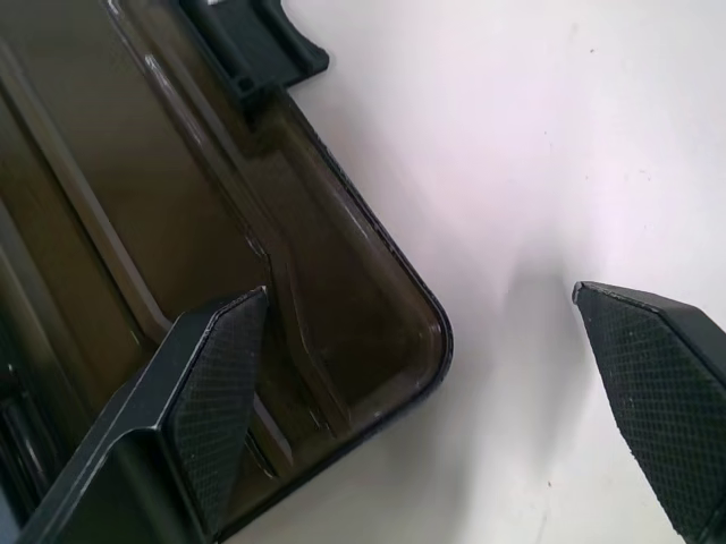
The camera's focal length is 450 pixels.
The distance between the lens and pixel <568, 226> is 4.6 in.
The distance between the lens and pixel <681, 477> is 2.7 in.
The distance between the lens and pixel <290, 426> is 3.7 in.
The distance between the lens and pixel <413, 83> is 5.0 in.
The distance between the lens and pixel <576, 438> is 4.1 in.
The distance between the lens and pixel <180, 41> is 4.5 in.
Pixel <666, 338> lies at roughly 2.8 in from the camera.
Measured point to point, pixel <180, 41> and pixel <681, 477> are 5.5 in apart.
